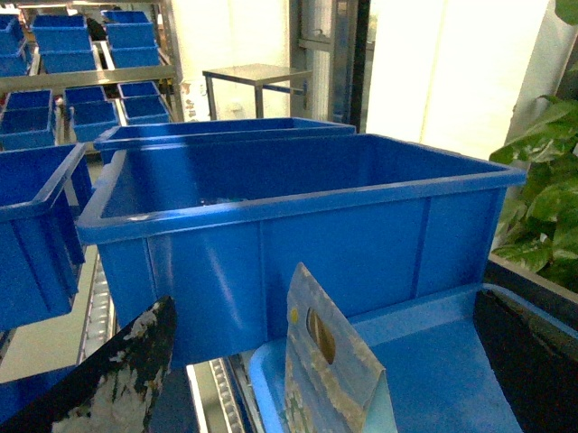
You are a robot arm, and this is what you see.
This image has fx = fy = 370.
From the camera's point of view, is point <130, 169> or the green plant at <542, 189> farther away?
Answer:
The green plant at <542, 189> lies farther out.
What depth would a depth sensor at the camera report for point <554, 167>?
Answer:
That's 39.6 inches.
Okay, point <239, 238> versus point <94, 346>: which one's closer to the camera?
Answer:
Point <239, 238> is closer.
